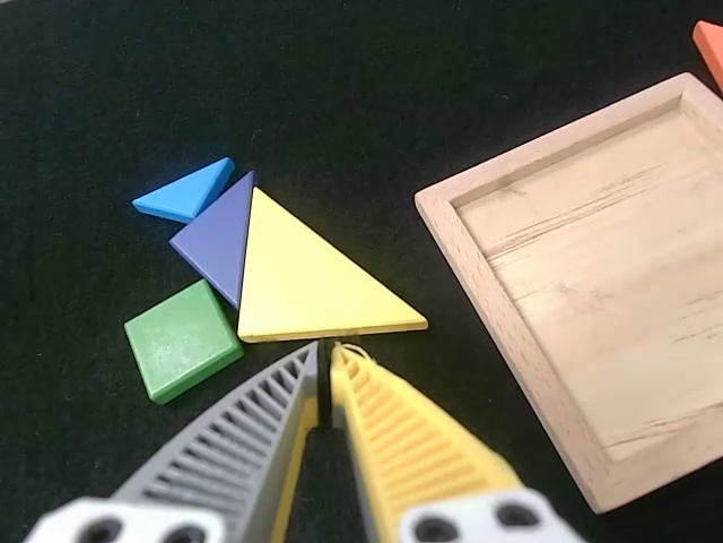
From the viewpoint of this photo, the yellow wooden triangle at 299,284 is 18 cm away.
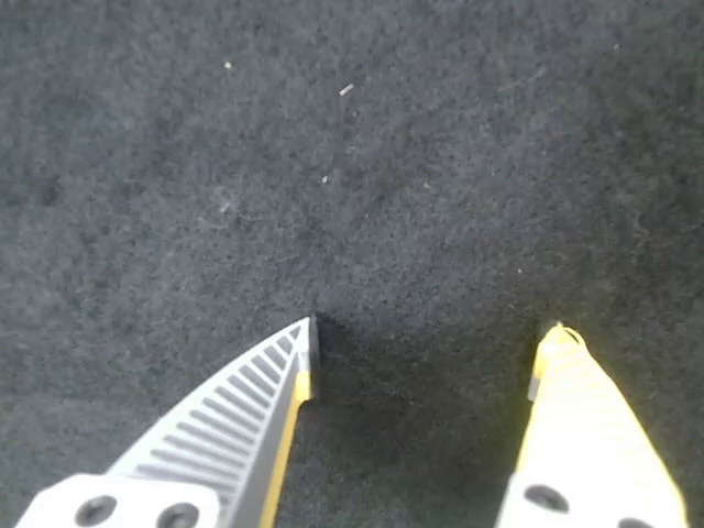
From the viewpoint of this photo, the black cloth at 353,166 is 12 cm away.
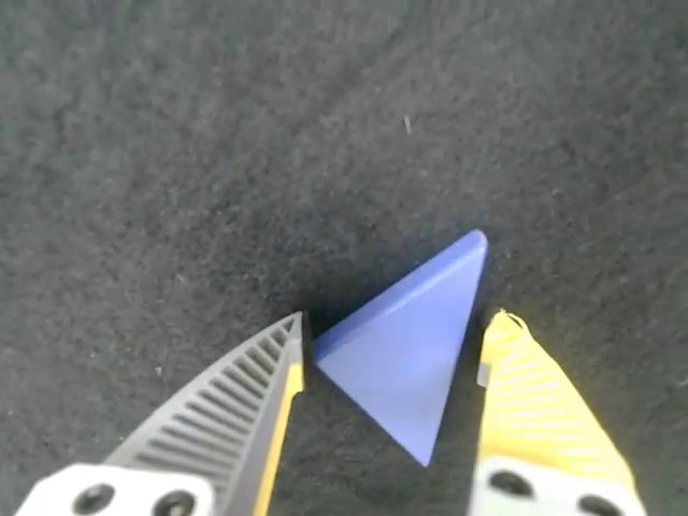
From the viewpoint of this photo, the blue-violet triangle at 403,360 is 11 cm away.
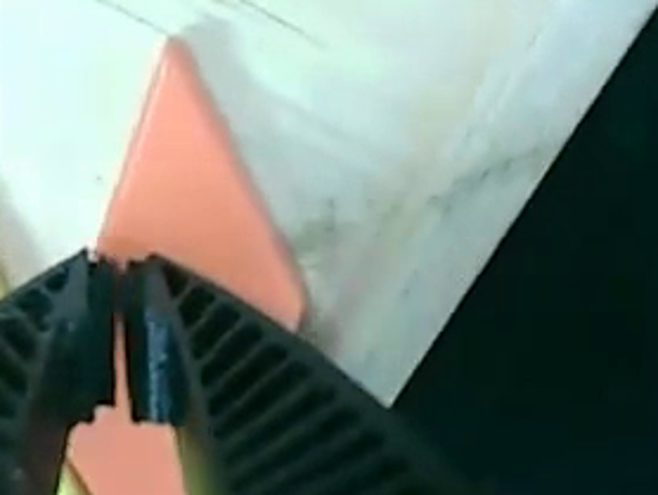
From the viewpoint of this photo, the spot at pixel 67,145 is 12 cm away.
